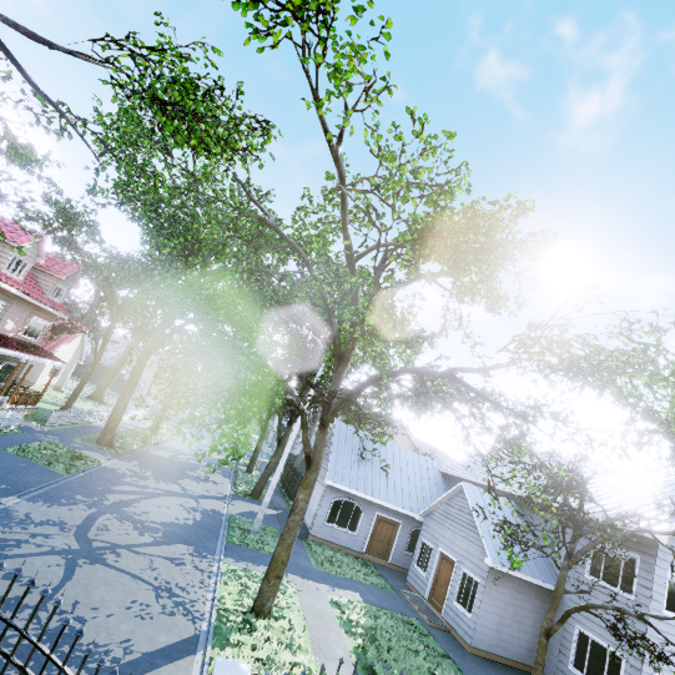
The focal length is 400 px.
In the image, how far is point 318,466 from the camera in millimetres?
12796

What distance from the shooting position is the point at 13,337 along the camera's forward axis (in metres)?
23.8

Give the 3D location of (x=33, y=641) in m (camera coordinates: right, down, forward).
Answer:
(-3.11, 3.12, 4.34)

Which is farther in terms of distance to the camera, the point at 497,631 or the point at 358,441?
the point at 358,441

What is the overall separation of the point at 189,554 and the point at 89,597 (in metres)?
4.95

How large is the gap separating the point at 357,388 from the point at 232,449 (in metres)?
3.82

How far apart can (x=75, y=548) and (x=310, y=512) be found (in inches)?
568

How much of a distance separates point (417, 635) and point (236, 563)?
7.04 metres

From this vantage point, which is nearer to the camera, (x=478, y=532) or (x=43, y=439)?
(x=478, y=532)

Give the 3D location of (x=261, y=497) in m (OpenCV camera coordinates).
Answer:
(-5.22, 11.13, 28.56)

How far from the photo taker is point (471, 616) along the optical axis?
15.3m

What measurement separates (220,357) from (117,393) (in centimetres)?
4449

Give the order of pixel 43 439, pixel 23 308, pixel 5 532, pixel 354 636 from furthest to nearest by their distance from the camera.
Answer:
pixel 23 308, pixel 43 439, pixel 354 636, pixel 5 532

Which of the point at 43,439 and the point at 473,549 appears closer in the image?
the point at 473,549

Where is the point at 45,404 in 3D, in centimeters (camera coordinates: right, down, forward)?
(-2152, 494, 3070)

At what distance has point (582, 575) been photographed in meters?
14.9

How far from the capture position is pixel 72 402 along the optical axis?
3035 cm

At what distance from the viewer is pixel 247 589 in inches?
526

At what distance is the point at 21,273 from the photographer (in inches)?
867

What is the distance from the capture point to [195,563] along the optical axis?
14019mm

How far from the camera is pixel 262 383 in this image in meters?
11.7

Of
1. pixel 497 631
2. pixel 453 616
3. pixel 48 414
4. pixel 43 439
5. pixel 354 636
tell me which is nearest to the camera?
pixel 354 636

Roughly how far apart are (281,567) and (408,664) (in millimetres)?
4672
